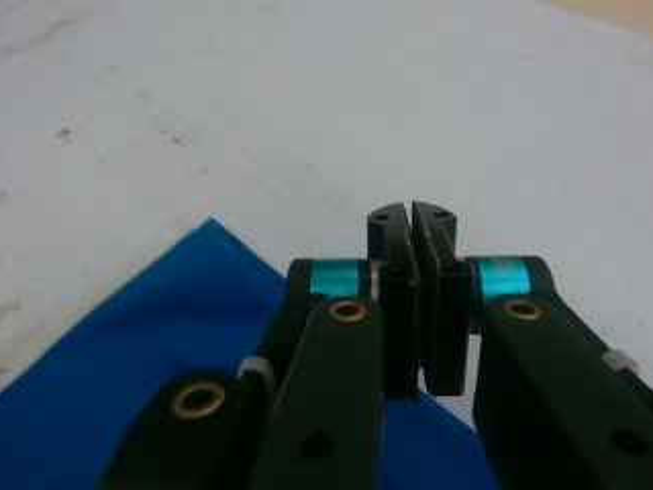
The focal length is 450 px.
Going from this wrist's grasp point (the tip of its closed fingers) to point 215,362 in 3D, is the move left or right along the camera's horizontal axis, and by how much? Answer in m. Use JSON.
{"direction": "left", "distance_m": 0.061}

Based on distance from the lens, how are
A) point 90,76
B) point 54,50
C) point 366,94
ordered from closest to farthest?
point 366,94 → point 90,76 → point 54,50

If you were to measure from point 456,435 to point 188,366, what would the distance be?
4.12 inches

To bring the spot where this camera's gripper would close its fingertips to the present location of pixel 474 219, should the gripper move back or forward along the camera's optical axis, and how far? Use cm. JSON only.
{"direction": "forward", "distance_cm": 8.2}

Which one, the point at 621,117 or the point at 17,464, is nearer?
the point at 17,464

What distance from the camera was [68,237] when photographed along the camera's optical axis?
23.1 centimetres

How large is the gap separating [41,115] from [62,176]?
0.063m

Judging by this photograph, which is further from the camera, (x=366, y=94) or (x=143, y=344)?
(x=366, y=94)

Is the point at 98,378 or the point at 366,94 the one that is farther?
the point at 366,94

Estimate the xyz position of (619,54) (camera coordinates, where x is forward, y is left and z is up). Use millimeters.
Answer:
(230, -161, 105)

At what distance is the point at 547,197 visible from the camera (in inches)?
7.56

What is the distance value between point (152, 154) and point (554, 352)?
0.788 feet

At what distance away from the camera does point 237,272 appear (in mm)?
194

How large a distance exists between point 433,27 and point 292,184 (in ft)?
0.466

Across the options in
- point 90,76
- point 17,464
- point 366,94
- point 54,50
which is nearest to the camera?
point 17,464

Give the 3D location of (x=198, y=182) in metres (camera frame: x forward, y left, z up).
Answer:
(0.235, 0.065, 0.032)

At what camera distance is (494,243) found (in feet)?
0.608

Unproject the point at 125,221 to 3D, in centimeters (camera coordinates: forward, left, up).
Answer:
(23.0, 10.0, 1.2)

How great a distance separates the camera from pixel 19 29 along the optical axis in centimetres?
35.1

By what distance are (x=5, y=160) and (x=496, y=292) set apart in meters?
0.295

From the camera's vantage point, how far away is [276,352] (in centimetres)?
7.7

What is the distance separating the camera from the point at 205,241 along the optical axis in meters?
0.207

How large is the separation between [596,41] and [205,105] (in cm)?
22.8

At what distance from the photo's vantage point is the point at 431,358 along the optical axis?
0.088 meters

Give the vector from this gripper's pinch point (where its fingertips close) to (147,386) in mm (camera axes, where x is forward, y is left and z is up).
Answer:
(68, 87, -49)

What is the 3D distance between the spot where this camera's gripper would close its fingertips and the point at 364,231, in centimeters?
9.0

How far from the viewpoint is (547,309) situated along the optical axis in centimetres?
7.0
